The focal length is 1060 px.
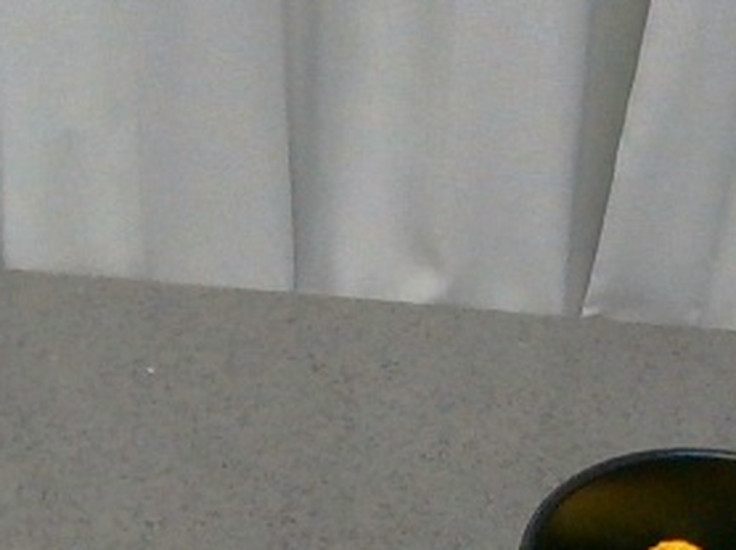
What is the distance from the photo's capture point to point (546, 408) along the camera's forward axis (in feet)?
2.023

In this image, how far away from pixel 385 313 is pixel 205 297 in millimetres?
123

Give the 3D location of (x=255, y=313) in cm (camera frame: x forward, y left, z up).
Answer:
(70.7, 7.3, -2.7)

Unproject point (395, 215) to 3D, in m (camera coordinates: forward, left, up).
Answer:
(0.705, -0.019, 0.038)

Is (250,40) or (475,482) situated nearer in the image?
(475,482)

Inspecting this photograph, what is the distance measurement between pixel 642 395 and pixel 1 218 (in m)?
0.447

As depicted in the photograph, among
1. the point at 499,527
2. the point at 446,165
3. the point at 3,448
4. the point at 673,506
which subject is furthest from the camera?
the point at 446,165

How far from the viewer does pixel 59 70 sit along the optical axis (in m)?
0.686

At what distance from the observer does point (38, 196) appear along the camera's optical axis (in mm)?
732

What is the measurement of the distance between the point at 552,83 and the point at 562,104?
0.014 metres

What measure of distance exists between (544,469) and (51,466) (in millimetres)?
263

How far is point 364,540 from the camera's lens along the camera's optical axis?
51.0 cm

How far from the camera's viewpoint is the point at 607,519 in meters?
0.431

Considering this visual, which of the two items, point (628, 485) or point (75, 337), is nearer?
point (628, 485)

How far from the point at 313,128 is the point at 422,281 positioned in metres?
0.125

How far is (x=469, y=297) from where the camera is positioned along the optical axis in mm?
718

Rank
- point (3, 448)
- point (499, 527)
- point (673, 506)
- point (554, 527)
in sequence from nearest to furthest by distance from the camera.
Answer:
point (554, 527)
point (673, 506)
point (499, 527)
point (3, 448)

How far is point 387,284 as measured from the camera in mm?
729

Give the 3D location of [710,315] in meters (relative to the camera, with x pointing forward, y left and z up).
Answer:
(0.707, -0.233, -0.028)

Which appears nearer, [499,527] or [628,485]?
[628,485]

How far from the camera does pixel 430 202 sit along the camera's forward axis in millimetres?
696

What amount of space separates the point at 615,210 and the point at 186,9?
11.24 inches

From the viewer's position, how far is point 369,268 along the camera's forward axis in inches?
28.59
